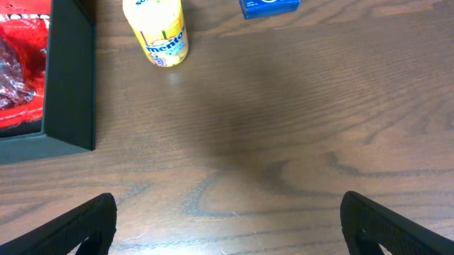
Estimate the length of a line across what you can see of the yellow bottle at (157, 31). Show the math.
Physical size ~ 5.3 cm
Opposite edges: (135, 35), (185, 26)
Apparent size = sqrt((185 - 135)**2 + (35 - 26)**2) = 51 px
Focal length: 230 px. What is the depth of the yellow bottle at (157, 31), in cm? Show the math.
Depth = focal length * physical size / apparent size = 230 * 5.3 / 51 = 23.9 cm
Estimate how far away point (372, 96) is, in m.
0.294
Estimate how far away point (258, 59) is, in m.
0.306
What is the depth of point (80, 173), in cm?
25.8
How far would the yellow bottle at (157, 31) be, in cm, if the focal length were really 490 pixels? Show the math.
Depth = focal length * physical size / apparent size = 490 * 5.3 / 51 = 50.9 cm
